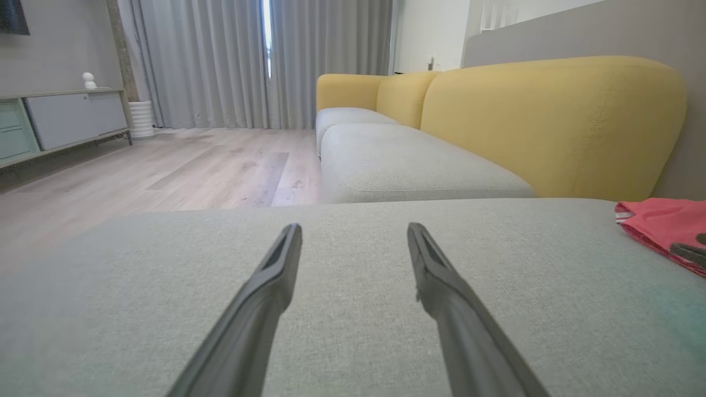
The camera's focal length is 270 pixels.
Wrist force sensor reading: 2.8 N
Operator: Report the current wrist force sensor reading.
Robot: The wrist force sensor reads 2.8 N.
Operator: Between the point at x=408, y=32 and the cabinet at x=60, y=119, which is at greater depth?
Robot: The point at x=408, y=32.
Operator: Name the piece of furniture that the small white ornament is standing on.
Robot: On the low cabinet
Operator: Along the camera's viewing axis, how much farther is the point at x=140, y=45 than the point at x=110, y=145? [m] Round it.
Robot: 0.6 meters.
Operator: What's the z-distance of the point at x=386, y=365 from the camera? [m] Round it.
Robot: 0.2 meters.
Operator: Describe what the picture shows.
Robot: A gripper's two dark fingers reach over a grey cushioned surface in a living room with a yellow and grey sofa, a low cabinet and grey curtains.
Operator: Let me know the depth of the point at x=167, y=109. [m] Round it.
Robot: 3.3 meters.
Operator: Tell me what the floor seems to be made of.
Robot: The floor seems to be made of light wood planks.
